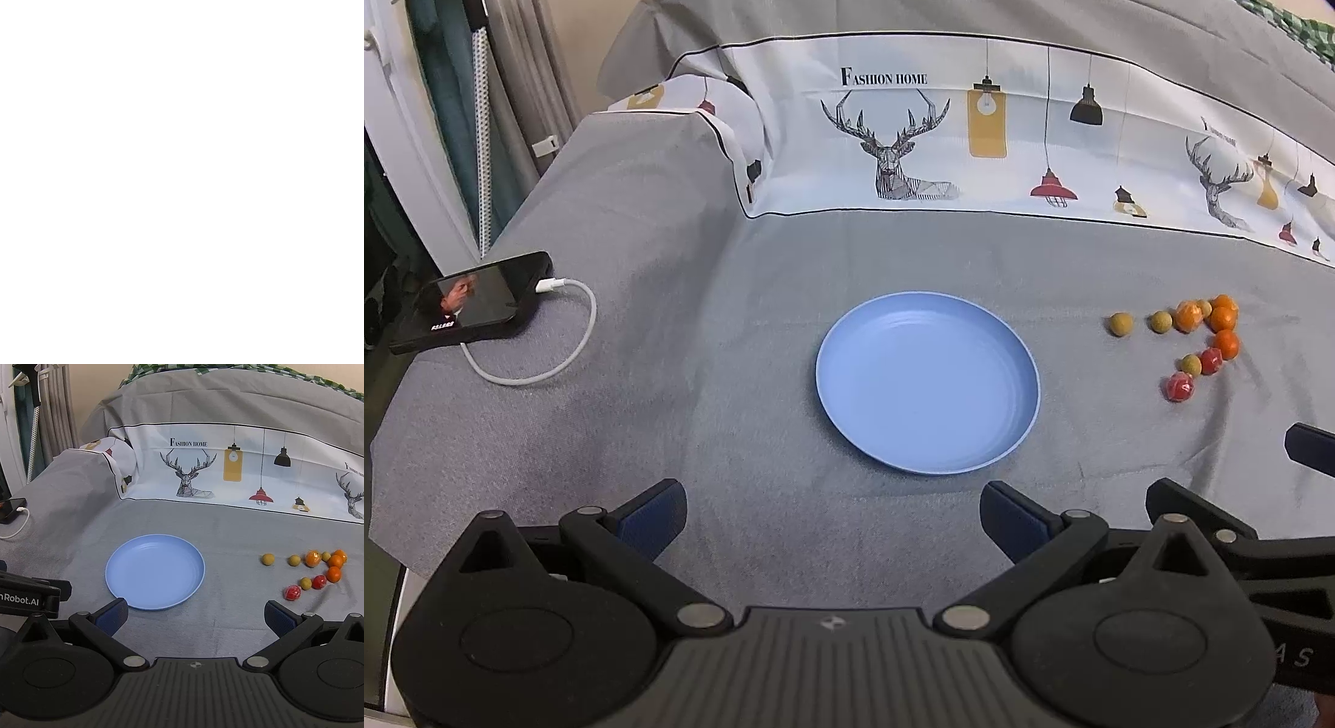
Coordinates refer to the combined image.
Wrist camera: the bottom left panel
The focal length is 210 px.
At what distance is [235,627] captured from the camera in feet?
1.11

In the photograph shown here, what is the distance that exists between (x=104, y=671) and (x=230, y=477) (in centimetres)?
71.5

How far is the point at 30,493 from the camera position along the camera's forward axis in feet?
1.30

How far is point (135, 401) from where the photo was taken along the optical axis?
0.63m

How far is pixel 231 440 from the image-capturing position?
632mm

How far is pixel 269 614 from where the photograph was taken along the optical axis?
0.12 m

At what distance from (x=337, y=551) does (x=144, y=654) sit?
0.51m

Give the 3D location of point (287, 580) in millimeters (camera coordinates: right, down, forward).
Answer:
(227, 74, 407)

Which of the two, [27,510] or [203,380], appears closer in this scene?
[27,510]

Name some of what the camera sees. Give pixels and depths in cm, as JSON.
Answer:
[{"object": "blue plate", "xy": [120, 571], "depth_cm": 43.1}, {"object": "worktop", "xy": [227, 538], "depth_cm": 51.6}, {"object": "red fruit", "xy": [292, 592], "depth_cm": 36.0}]

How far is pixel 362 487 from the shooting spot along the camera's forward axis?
53.2 cm

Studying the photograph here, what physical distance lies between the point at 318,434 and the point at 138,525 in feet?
2.17

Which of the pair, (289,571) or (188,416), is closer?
(289,571)

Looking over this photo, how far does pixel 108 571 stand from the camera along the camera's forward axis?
0.41 meters

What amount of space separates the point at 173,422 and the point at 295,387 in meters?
0.45

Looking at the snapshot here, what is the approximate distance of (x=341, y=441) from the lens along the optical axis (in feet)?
1.66

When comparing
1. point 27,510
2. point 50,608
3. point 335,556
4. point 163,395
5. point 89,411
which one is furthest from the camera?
point 89,411

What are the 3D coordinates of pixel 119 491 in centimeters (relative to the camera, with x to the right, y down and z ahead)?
(-21.0, -18.2, 66.8)
